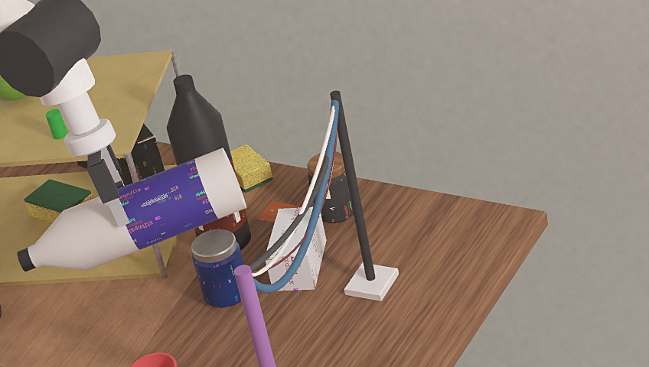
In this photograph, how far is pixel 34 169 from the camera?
2577mm

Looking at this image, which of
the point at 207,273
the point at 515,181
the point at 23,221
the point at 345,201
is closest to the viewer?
the point at 207,273

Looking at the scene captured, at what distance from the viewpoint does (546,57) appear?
3842 millimetres

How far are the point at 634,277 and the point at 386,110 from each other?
99.1 centimetres

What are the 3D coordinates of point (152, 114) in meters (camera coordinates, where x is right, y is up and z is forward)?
(-0.493, 0.199, 3.958)

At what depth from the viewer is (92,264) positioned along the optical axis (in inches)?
72.99

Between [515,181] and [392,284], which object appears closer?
[392,284]

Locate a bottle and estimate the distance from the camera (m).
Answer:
[145,212], 1.830 m

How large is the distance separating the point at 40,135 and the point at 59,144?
5.1cm

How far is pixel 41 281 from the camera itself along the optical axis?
226.7 cm

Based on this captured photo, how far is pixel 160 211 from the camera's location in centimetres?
183.1

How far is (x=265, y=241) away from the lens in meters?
2.260

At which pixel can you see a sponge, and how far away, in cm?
(250,168), 238.2 cm

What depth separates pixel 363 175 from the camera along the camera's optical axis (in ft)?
11.529

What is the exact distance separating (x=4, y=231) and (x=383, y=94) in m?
1.630

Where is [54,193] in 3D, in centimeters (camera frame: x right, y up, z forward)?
(-47.1, -1.8, 240.6)

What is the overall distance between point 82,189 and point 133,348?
0.415 m

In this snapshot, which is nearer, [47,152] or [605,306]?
[47,152]

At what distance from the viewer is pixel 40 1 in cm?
177.3
